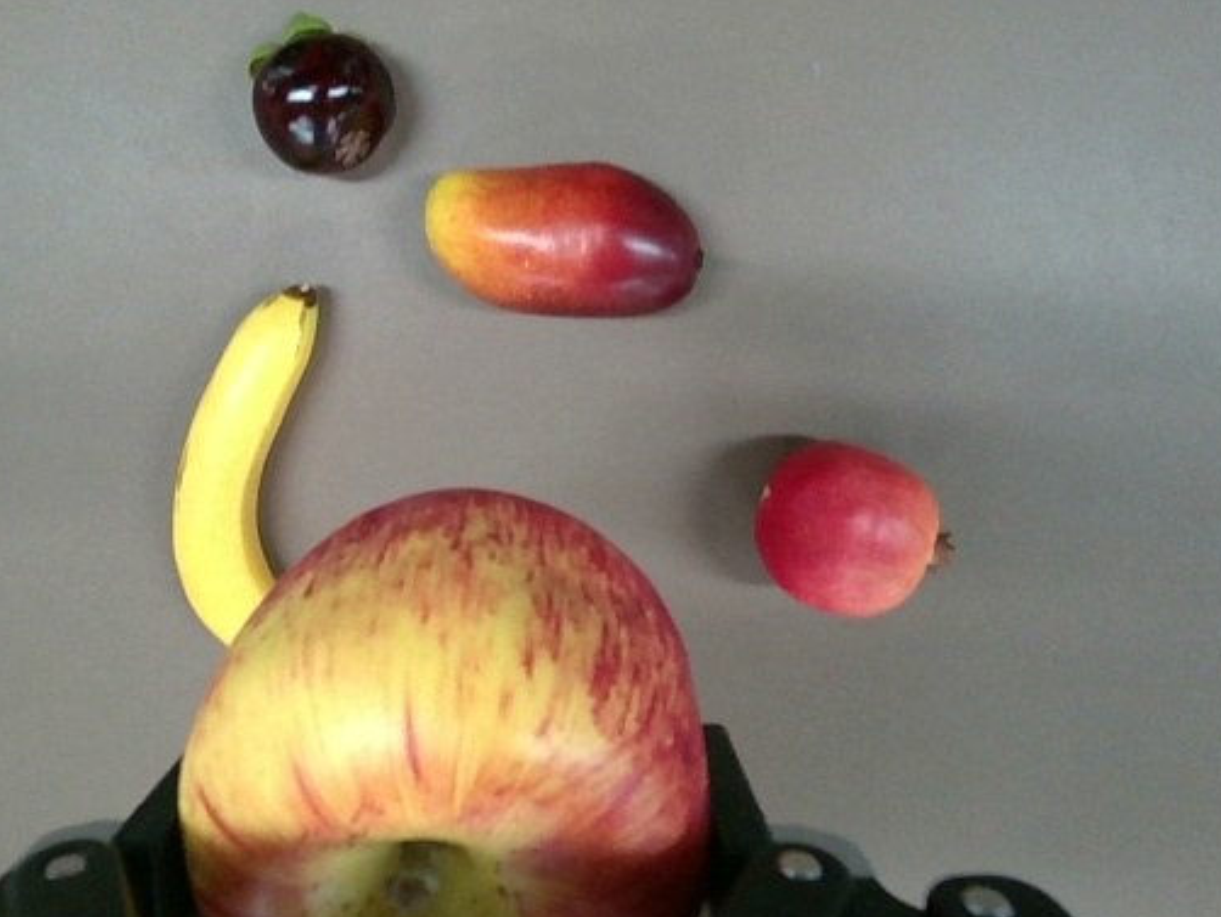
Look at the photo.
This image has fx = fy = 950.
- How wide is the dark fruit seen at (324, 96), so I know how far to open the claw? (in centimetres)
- Somewhere near 6.2 cm.
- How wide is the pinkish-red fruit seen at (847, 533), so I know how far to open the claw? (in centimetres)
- Somewhere near 7.6 cm.
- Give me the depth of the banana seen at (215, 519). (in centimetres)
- Depth: 44.1 cm.
